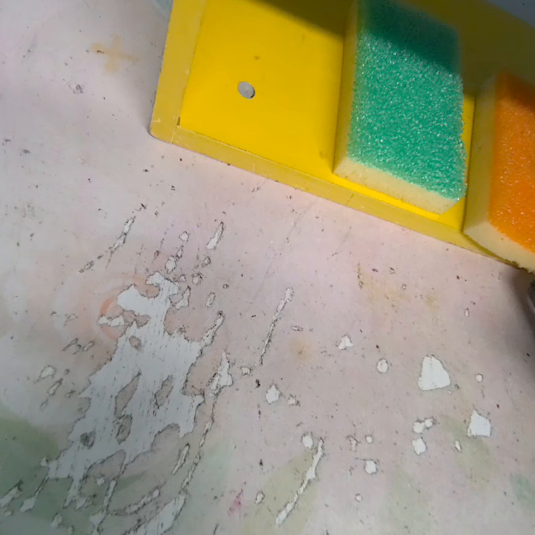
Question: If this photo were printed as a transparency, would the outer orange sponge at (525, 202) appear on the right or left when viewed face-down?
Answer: left

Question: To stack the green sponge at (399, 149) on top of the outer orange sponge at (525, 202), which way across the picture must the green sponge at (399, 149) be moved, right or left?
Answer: right

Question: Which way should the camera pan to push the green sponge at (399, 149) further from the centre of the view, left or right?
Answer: left

